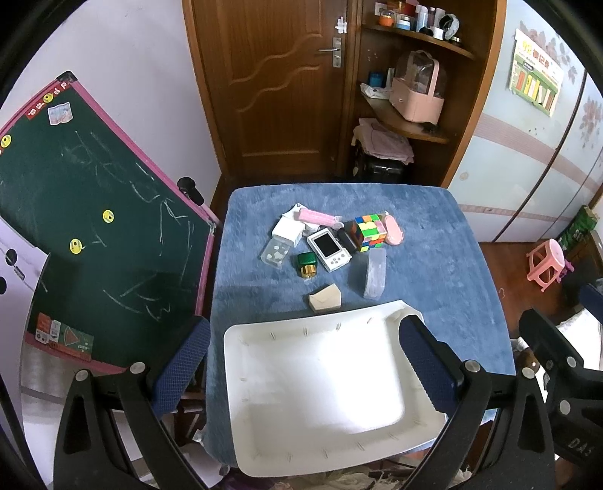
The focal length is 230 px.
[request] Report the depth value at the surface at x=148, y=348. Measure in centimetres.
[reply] 38.8 centimetres
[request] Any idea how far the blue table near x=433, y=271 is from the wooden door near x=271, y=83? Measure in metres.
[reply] 1.245 metres
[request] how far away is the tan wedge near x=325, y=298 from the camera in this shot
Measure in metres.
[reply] 0.417 metres
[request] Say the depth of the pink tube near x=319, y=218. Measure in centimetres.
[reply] 50.4 centimetres
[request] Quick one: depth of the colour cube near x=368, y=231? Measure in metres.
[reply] 0.461 metres
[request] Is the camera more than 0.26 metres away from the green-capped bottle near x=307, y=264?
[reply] yes
